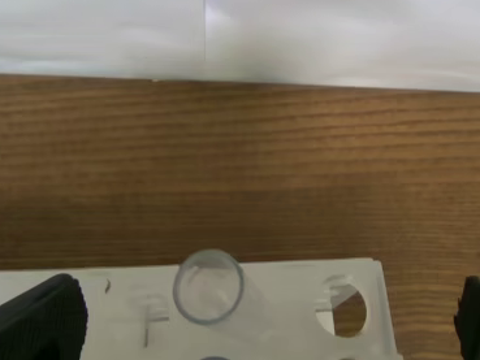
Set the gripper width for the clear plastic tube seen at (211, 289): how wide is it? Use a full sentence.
Measured across, the clear plastic tube seen at (211, 289) comes to 0.020 meters.
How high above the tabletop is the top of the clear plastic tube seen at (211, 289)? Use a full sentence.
Measured up from the tabletop, the highest point of the clear plastic tube seen at (211, 289) is at 0.091 meters.
